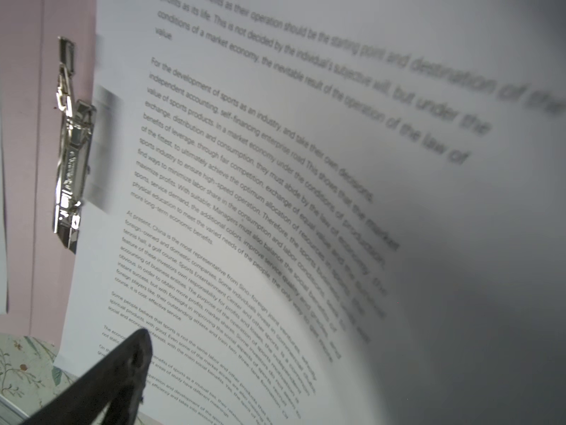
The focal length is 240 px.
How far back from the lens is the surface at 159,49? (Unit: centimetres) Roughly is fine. 11 centimetres
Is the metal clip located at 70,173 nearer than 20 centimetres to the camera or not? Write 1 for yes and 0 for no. 1
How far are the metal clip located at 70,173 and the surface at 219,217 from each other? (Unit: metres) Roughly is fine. 0.10 metres
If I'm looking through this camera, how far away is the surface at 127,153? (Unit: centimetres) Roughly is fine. 13 centimetres
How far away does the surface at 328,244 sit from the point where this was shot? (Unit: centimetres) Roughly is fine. 12 centimetres
